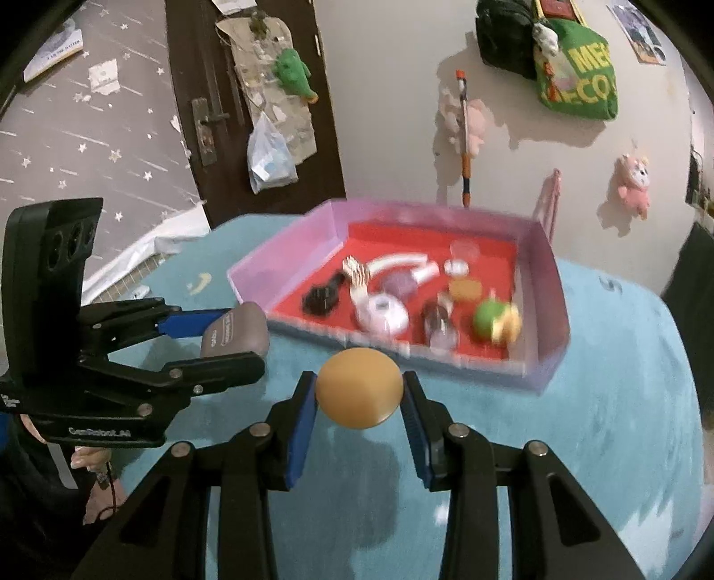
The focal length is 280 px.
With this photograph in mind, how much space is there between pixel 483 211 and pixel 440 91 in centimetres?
95.3

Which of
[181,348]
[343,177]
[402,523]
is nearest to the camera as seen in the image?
[402,523]

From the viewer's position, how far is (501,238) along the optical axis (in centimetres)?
32.2

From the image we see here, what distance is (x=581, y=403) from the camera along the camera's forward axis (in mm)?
165

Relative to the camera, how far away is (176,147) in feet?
1.873

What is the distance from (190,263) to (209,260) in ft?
0.187

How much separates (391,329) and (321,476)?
0.140 meters

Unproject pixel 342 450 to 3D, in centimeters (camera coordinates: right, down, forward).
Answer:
(-1.2, 10.3, 18.2)

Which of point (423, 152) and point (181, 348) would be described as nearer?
point (181, 348)

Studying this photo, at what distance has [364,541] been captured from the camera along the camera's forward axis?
0.127 m

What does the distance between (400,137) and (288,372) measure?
1.214 meters

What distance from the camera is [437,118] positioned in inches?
36.31

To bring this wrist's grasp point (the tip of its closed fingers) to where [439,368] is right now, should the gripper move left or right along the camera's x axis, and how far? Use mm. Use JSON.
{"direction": "right", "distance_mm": 63}

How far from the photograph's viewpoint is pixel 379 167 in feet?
4.044

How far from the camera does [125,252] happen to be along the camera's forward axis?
1.778 ft

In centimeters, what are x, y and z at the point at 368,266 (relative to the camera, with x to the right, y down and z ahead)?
(1.4, -5.9, 36.5)

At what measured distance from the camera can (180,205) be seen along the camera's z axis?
25.88 inches

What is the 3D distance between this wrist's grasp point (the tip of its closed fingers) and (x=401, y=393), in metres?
0.026

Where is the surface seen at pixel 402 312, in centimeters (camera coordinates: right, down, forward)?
(4.2, 0.2, 25.6)

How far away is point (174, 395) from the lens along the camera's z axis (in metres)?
0.098

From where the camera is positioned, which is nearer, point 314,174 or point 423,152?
point 423,152

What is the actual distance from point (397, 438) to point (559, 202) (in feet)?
3.886

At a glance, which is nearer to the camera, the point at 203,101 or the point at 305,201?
the point at 203,101

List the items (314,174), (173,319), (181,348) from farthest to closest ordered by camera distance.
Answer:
(314,174) → (181,348) → (173,319)

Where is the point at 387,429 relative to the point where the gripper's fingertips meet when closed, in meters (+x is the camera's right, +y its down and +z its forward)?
(0.021, 0.053, 0.062)

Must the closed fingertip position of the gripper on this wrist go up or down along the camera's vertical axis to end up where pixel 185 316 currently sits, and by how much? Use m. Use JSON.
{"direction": "up", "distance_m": 0.032}

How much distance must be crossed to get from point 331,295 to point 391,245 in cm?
15.4
